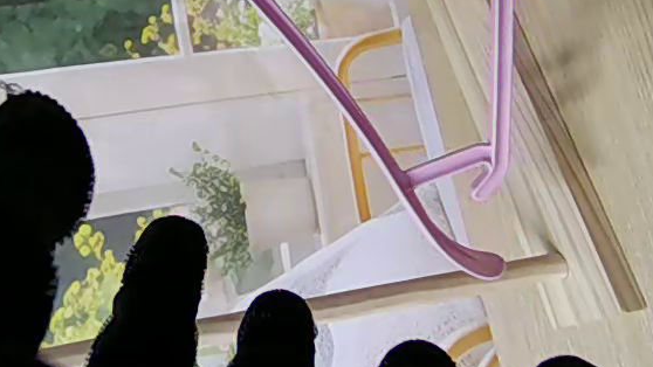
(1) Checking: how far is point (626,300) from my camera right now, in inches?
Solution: 13.9
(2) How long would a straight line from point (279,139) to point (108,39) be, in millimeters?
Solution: 188
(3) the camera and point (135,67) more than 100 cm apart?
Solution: No
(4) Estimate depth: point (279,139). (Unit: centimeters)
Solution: 61.0
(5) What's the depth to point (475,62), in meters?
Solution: 0.421
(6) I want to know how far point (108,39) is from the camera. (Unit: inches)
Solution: 22.2
